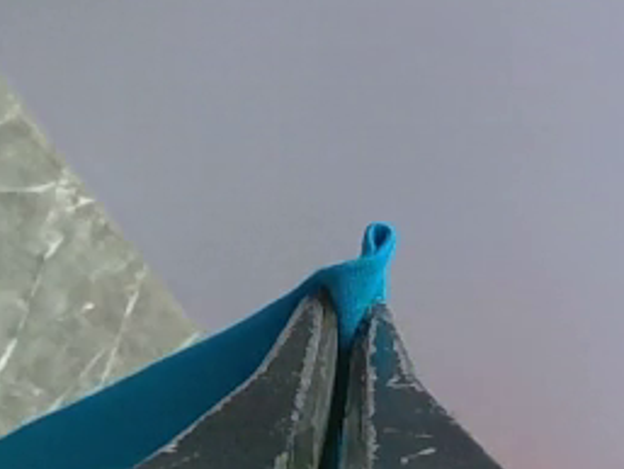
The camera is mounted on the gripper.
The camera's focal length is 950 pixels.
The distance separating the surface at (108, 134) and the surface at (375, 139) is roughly 23.6 cm.
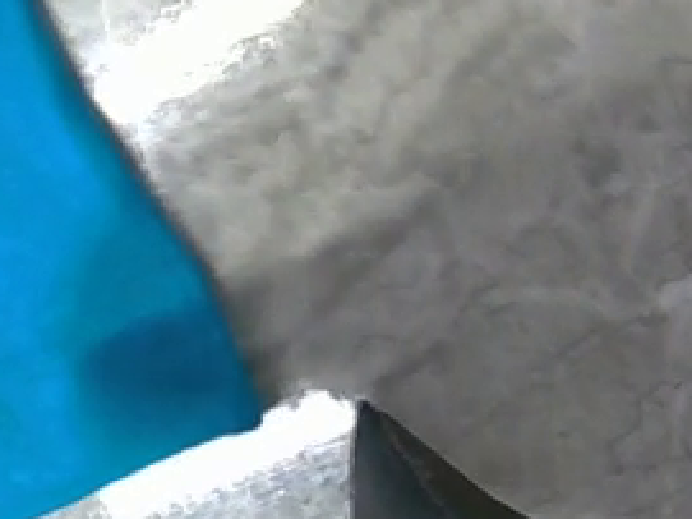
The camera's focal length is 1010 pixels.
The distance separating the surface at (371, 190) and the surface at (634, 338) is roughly 4.0 cm.
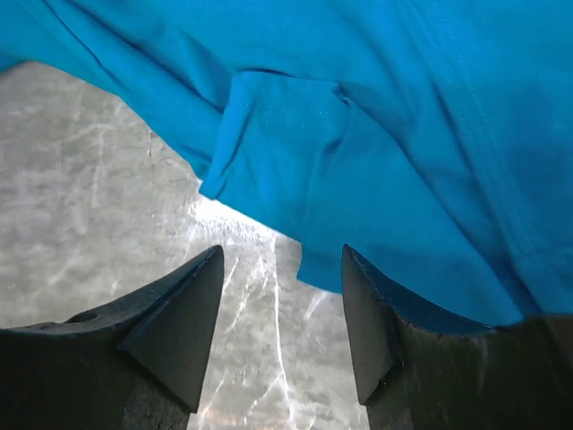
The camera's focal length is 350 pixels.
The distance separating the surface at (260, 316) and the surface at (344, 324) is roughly 4.8 cm.
